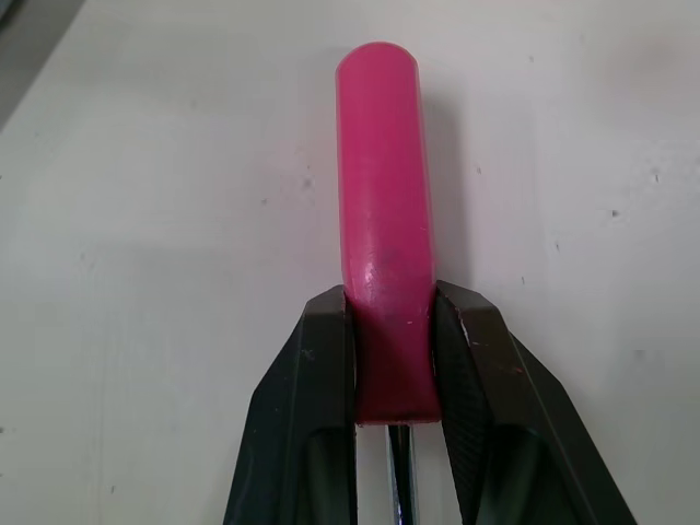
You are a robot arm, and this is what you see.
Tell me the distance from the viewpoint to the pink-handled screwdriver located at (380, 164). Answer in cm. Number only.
9.4

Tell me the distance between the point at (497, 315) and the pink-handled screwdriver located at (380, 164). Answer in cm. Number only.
4.1

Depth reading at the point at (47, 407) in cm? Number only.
9.4

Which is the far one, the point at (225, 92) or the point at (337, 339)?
point at (225, 92)

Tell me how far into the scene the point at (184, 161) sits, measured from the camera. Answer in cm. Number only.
10.9

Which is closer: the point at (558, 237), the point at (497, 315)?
point at (497, 315)

